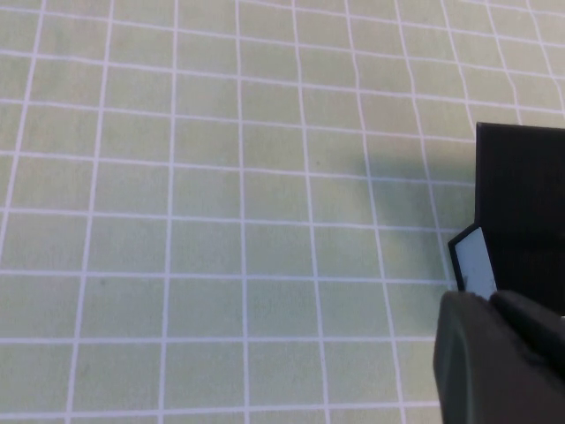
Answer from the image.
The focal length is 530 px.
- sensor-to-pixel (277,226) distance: 35.6 cm
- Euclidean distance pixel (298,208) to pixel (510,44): 26.6 cm
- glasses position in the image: Glasses not found
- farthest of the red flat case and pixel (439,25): Not found
